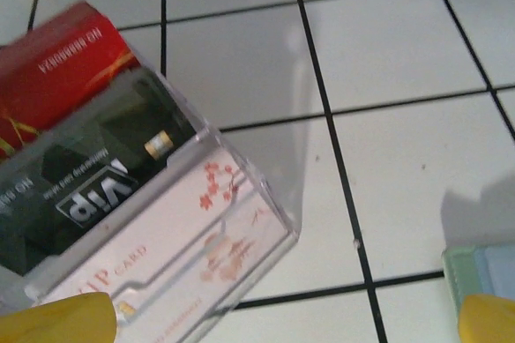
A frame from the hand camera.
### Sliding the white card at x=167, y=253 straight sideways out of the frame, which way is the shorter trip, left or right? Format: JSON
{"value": "left"}

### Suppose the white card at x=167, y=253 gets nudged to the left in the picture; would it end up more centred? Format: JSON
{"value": "no"}

